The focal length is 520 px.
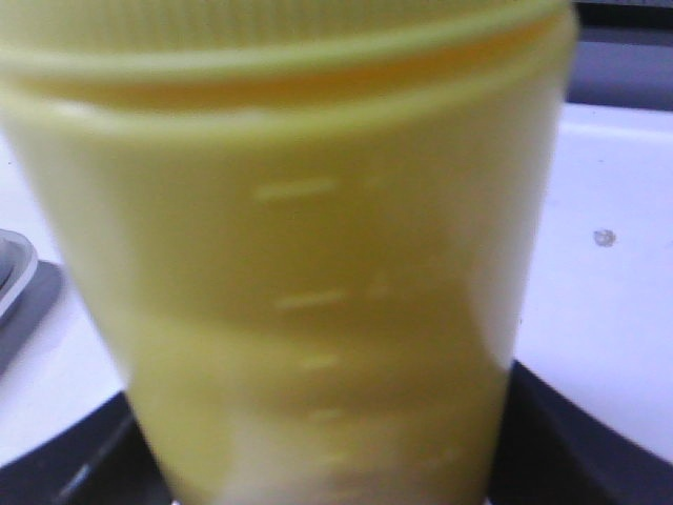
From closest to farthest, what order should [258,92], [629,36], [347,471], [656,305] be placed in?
[347,471] → [258,92] → [656,305] → [629,36]

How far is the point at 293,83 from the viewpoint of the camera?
8.6cm

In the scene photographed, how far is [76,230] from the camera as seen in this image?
12.1 cm

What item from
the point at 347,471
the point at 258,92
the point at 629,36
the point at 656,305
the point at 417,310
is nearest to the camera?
the point at 347,471

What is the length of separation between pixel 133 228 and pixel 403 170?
46mm

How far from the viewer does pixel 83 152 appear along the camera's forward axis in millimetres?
96

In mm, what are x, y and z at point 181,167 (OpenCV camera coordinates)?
(-18, -9, 62)

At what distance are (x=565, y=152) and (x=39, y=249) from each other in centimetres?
25.7

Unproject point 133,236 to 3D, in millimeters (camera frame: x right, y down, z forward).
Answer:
(-24, -1, 61)

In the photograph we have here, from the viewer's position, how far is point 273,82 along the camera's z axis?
0.083m

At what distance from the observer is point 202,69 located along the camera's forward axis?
0.085 meters

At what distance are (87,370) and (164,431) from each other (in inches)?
6.10

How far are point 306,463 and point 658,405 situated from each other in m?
0.161

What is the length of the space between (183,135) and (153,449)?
4.4cm

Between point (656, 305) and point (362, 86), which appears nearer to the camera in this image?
point (362, 86)

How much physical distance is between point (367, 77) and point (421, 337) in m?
0.051

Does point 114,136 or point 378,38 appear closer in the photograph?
point 114,136

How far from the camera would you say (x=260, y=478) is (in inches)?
2.64

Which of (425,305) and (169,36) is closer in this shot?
(169,36)

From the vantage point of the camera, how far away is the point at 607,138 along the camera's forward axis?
0.262 metres

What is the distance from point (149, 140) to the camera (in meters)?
0.072

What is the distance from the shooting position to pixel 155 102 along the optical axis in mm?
89

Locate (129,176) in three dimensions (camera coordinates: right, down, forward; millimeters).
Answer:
(-26, -8, 66)
